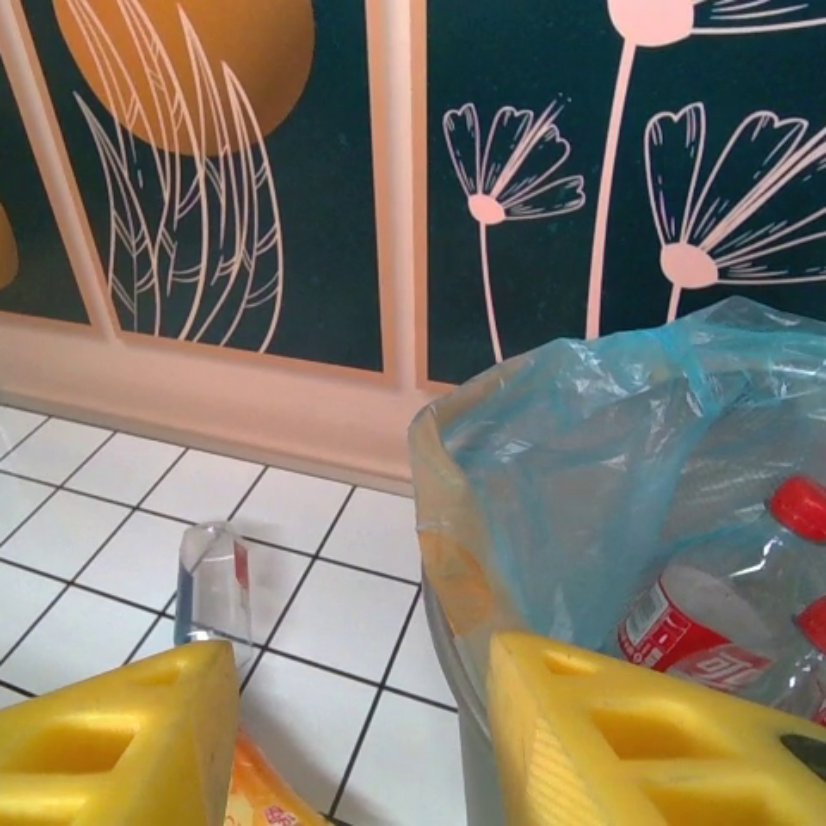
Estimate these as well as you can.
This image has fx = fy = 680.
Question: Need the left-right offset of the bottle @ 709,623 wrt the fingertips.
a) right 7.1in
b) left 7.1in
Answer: a) right 7.1in

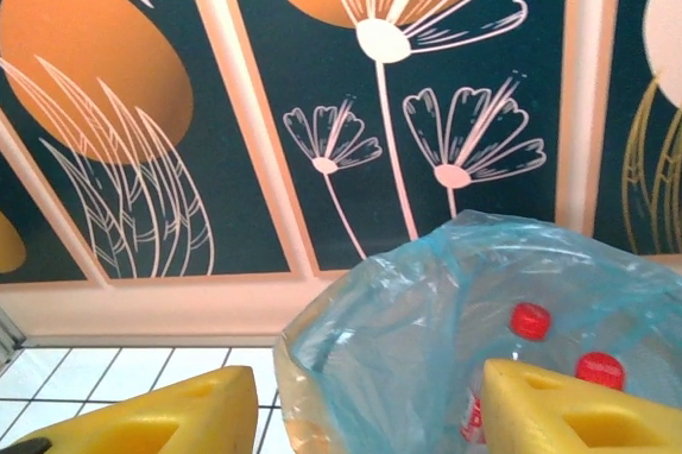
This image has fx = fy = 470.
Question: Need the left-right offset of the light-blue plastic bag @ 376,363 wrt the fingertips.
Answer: right 0.4in

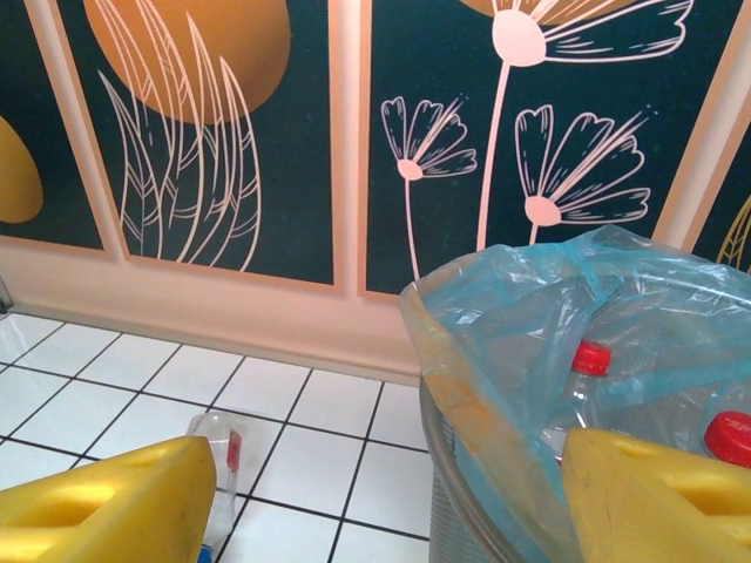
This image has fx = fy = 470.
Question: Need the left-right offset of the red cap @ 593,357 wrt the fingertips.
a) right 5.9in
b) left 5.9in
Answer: a) right 5.9in

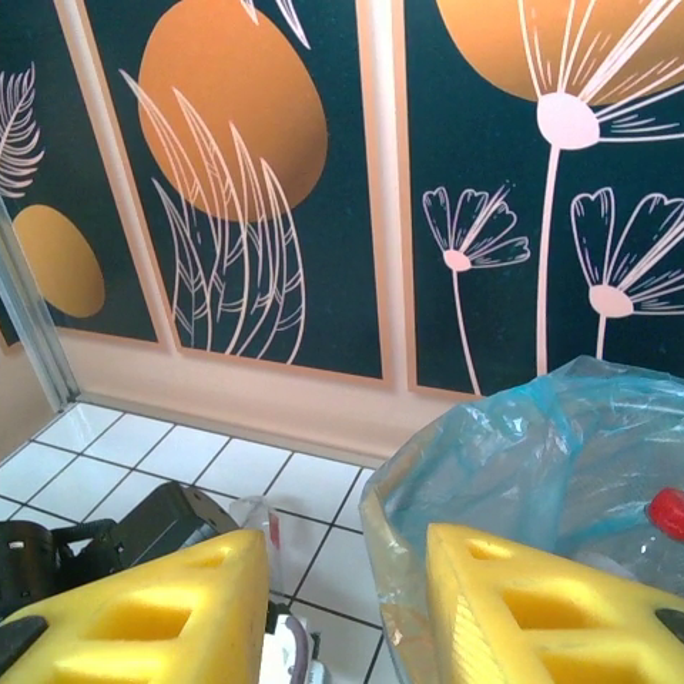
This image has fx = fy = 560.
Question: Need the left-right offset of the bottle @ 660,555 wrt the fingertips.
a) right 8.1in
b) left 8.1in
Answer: a) right 8.1in

